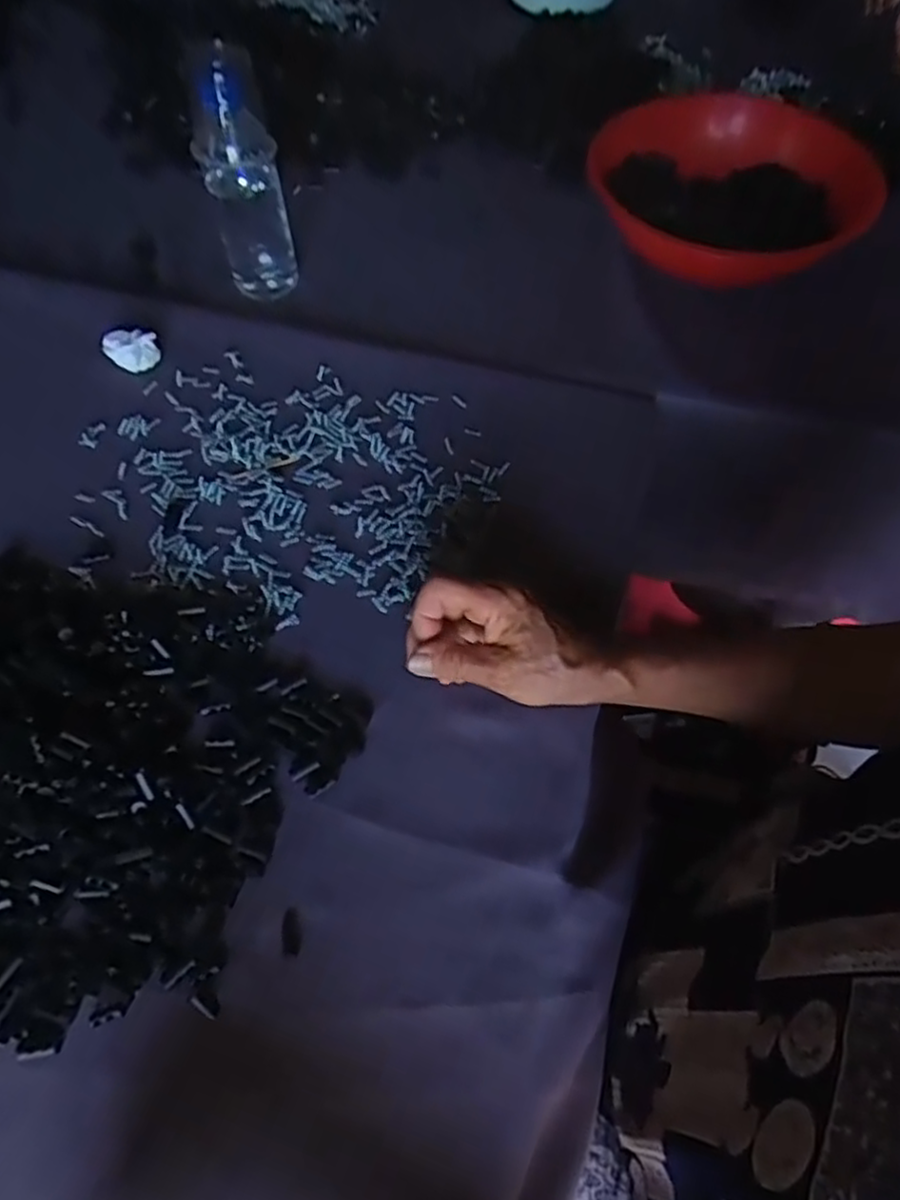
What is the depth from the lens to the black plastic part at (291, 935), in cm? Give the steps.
Edge pixels: (291, 907), (291, 957)
True size parallel to the image plane ≈ 2.6 cm
Size in the image = 957 - 907 = 50 px
Focal length ≈ 730 px
Distance = focal length * true size / size in the image = 730 * 2.6 / 50 = 38.0 cm
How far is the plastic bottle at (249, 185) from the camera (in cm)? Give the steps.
Edge pixels: (202, 41), (279, 298)
True size parallel to the image plane ≈ 22.2 cm
Size in the image = sqrt((279 - 202)^2 + (298 - 41)^2) = 268 px
Distance = focal length * true size / size in the image = 730 * 22.2 / 268 = 60.5 cm
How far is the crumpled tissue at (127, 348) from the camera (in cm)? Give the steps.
Edge pixels: (101, 351), (161, 351)
True size parallel to the image plane ≈ 4.8 cm
Size in the image = 161 - 101 = 60 px
Distance = focal length * true size / size in the image = 730 * 4.8 / 60 = 58.4 cm
